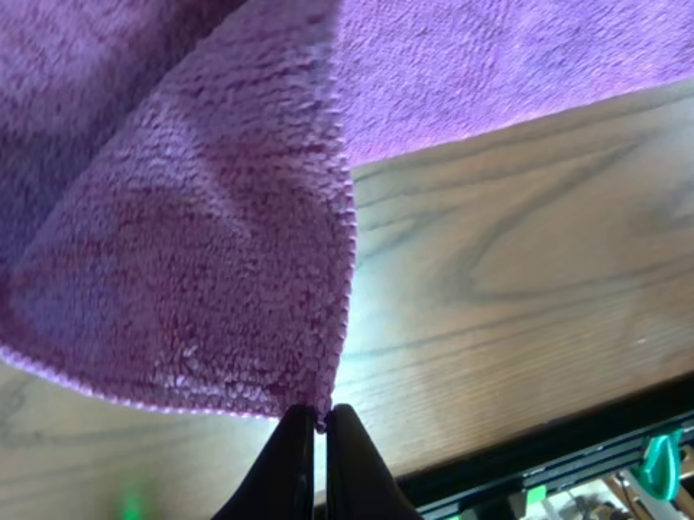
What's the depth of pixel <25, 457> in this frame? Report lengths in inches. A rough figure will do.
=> 8 inches
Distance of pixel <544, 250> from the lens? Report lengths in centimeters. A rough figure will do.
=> 21 centimeters
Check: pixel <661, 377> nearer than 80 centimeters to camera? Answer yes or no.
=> Yes
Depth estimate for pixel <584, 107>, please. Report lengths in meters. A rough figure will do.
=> 0.17 meters
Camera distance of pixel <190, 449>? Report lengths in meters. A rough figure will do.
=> 0.23 meters
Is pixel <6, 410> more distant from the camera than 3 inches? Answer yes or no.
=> Yes
